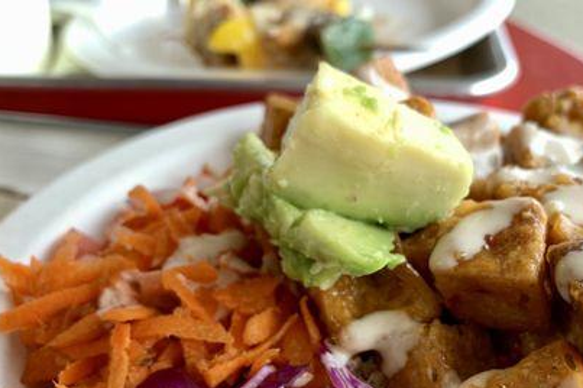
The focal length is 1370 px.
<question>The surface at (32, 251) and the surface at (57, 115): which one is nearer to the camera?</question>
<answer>The surface at (32, 251)</answer>
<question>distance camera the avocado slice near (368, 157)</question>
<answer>29.8 cm</answer>
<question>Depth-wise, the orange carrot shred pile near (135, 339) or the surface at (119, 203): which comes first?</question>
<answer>The orange carrot shred pile near (135, 339)</answer>
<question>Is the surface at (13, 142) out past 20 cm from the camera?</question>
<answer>Yes</answer>
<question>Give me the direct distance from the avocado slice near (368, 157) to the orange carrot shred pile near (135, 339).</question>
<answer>6.7 cm</answer>
